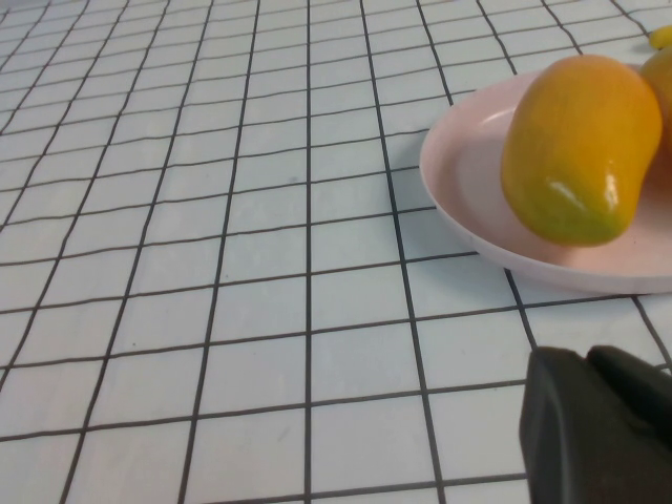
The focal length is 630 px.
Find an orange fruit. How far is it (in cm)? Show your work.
Pixel: (583, 147)
Edge pixels: (511, 126), (645, 173)
Apparent size = √((645 - 511)² + (173 - 126)²) = 142 px
Actual size ≈ 6.1 cm
Distance = focal length × actual size / apparent size = 630 × 6.1 / 142 = 27.1 cm
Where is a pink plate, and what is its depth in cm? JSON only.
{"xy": [473, 201], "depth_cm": 33.2}
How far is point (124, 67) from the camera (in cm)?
55.7
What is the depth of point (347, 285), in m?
0.307
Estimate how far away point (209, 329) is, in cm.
30.1
